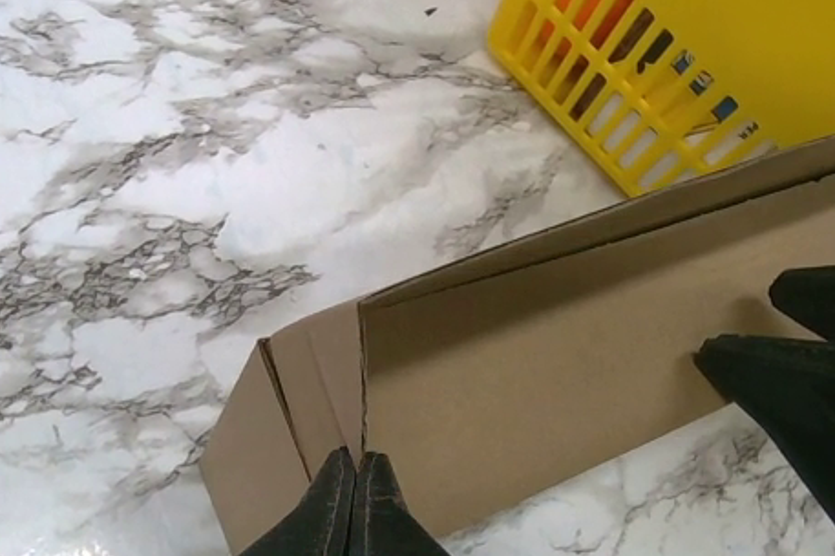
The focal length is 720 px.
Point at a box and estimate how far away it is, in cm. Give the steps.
Location: (505, 372)
Edges: (563, 224), (644, 444)
Size in pixels = √((644 − 563)² + (444 − 224)²) = 234 px
True size ≈ 6.7 cm
Depth = focal length × true size / size in pixels = 720 × 6.7 / 234 = 20.6 cm
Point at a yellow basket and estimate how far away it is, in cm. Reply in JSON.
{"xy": [687, 53], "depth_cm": 38.4}
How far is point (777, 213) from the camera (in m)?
0.245
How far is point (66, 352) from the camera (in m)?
0.333
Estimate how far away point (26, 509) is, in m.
0.309
